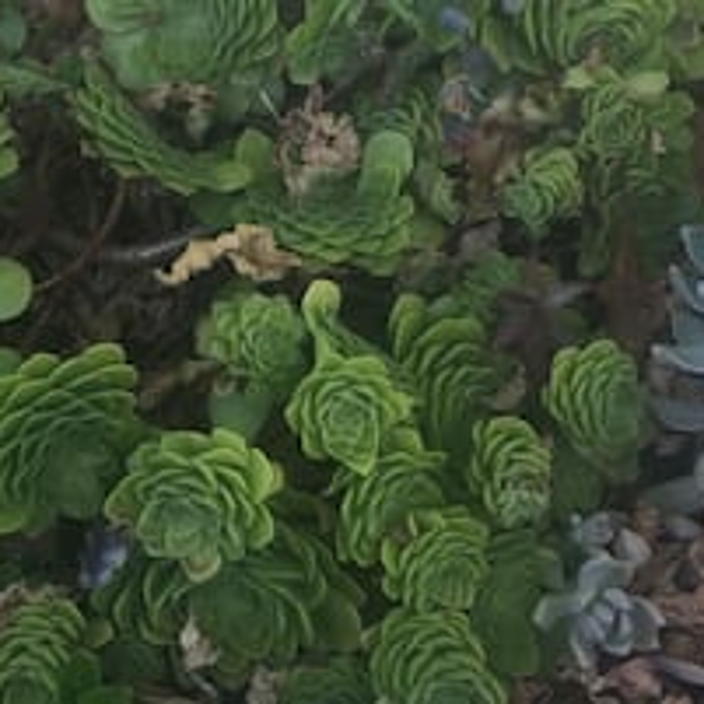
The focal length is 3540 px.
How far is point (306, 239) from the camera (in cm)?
94.8
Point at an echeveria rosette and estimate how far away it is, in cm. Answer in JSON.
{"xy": [40, 443], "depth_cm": 93.3}
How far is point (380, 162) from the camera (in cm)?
95.8
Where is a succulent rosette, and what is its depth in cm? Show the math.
Pixel: (197, 499)
Opposite edges: (106, 499), (281, 485)
Apparent size = √((281 - 106)² + (499 - 485)²) = 176 px
True size ≈ 4.6 cm
Distance = focal length · true size / apparent size = 3540 · 4.6 / 176 = 92.5 cm
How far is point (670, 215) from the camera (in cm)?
100.4
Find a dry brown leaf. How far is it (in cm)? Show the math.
Pixel: (236, 253)
Opposite edges: (155, 271), (299, 257)
Apparent size = √((299 - 155)² + (271 - 257)²) = 145 px
True size ≈ 3.9 cm
Distance = focal length · true size / apparent size = 3540 · 3.9 / 145 = 95.2 cm
